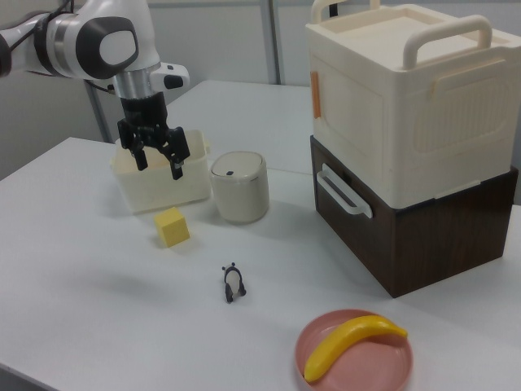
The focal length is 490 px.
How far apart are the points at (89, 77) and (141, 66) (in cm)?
10.0
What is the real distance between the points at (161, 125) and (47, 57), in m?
0.217
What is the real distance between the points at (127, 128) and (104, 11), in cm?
25.2
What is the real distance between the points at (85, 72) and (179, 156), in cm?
22.6
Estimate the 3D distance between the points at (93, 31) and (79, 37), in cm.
2.2
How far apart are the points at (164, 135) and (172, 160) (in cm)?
4.7
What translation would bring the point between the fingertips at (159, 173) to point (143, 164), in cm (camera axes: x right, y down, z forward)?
-3.6, -1.9, 1.8
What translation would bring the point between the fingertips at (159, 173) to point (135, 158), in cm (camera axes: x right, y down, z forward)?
-4.8, -2.9, 0.1
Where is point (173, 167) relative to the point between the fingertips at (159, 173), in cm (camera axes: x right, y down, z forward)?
3.5, -0.9, -4.5
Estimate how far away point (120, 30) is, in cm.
73.4
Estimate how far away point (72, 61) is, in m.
0.719
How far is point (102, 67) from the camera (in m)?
0.729
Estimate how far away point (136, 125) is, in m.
0.871
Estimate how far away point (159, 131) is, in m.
0.885
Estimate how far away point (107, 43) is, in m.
0.722
